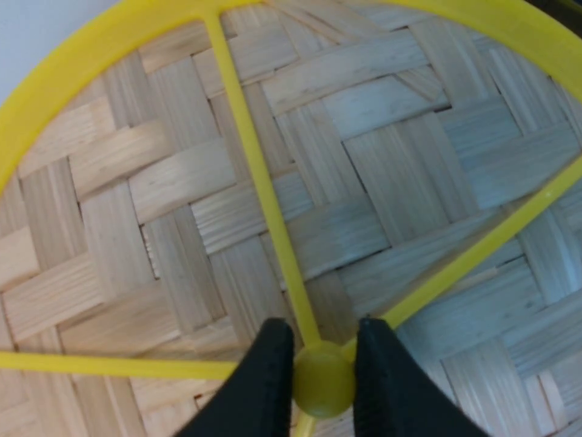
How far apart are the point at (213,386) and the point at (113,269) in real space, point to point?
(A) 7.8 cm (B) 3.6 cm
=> (B)
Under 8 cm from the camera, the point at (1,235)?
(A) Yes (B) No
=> (B)
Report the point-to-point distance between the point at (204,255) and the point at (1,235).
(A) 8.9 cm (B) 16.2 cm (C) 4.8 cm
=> (C)
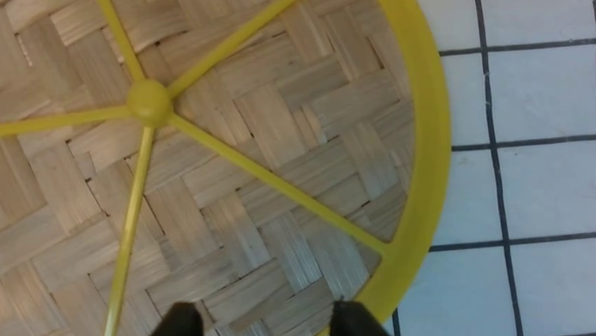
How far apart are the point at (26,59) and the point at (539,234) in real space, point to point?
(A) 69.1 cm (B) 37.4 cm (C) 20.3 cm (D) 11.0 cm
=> (C)
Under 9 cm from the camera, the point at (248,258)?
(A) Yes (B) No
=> (B)
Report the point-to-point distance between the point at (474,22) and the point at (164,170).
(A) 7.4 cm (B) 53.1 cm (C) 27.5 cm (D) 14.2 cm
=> (D)
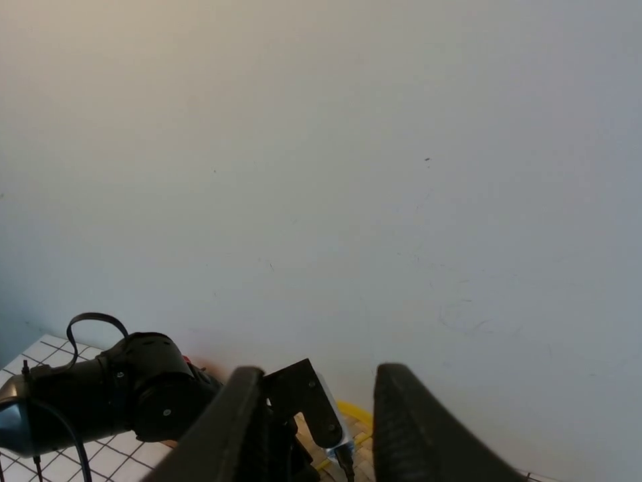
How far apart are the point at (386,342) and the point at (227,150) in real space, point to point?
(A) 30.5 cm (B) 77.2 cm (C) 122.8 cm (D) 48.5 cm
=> (A)
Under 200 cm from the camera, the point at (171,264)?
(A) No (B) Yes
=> (B)
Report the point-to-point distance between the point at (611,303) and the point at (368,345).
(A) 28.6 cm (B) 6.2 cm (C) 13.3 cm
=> (A)
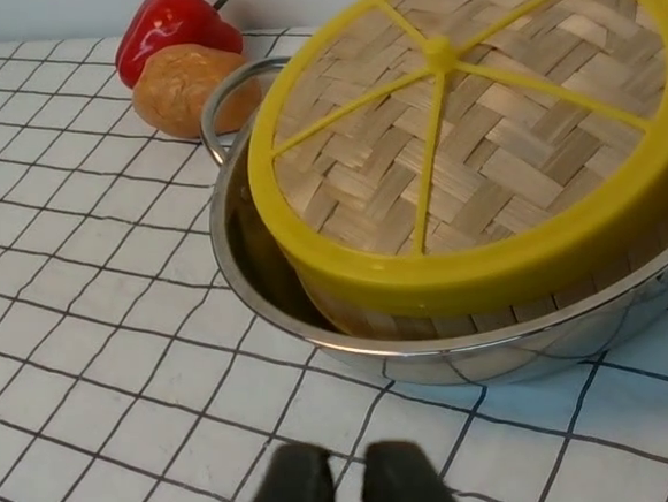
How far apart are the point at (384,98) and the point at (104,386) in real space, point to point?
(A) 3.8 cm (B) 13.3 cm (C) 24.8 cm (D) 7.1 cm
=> (C)
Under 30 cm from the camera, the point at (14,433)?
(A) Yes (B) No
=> (B)
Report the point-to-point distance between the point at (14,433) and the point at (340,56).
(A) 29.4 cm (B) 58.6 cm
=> (A)
